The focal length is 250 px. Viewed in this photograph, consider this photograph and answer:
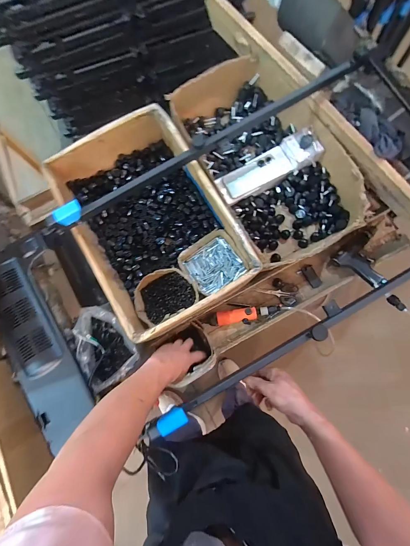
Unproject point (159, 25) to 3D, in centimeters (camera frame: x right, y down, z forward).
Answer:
(-18.9, -101.5, 105.8)

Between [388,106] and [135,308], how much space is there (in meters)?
0.81

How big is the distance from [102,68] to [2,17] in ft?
1.18

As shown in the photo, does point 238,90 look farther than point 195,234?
Yes

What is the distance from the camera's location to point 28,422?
0.54 m

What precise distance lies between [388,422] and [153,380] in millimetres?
1658

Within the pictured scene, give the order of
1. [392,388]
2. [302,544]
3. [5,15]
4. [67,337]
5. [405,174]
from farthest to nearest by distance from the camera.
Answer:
[392,388], [5,15], [405,174], [67,337], [302,544]

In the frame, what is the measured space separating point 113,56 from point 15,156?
0.60 metres

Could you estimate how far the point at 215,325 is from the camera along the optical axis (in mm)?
746

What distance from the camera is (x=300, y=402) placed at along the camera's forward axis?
48.2 cm

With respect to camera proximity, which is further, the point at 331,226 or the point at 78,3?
the point at 78,3

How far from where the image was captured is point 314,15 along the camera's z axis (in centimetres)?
70.3

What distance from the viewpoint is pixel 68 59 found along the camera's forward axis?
109.1cm

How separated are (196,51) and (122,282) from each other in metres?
1.43

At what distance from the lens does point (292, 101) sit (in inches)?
25.06

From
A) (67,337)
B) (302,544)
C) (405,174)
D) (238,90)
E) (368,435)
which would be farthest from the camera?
(368,435)

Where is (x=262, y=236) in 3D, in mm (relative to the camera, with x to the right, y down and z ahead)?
(171, -107, 766)

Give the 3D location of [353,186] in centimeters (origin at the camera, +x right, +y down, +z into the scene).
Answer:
(38.7, -22.7, 68.1)

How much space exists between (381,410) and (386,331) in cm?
54.9

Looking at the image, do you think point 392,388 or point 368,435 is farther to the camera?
point 368,435

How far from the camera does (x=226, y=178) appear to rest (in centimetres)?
73.5

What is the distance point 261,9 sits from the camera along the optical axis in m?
1.13

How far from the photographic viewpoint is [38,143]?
1.76m
